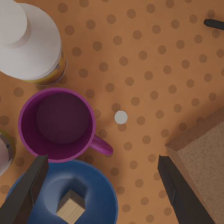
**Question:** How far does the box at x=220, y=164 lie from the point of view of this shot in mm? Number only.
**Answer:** 291

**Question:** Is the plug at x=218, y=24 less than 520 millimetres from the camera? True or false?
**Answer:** True.

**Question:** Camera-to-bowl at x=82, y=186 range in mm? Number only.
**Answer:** 296

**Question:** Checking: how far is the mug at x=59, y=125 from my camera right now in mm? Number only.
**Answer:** 285

